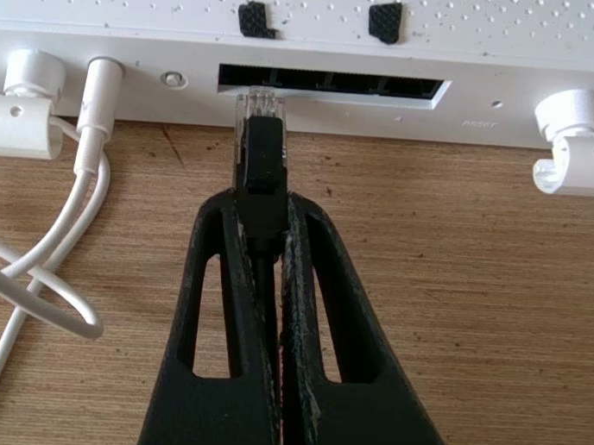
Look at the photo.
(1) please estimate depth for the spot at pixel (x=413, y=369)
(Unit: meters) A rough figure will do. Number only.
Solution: 0.14
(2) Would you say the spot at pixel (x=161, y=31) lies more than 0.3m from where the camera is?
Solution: Nope
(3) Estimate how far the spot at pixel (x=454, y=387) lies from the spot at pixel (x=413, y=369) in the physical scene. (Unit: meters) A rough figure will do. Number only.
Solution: 0.01
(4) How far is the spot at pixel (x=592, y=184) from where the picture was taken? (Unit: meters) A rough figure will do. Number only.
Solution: 0.14
